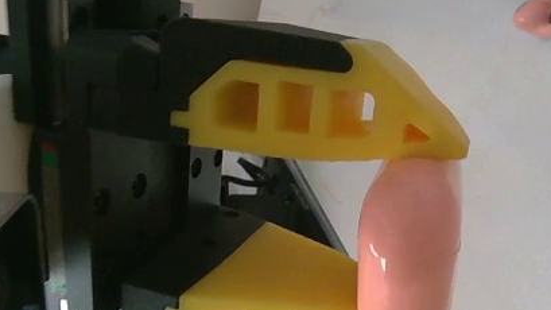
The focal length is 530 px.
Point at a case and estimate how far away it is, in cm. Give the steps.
Position in the image: (411, 258)
Edges: (357, 258), (457, 258)
Apparent span = 457 - 357 = 100 px
True span ≈ 2.1 cm
Distance = focal length * true span / apparent span = 530 * 2.1 / 100 = 11.1 cm
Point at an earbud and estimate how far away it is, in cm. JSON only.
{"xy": [543, 14], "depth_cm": 24.5}
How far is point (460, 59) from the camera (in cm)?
30.7
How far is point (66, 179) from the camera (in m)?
0.120
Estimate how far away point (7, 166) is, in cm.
11.8
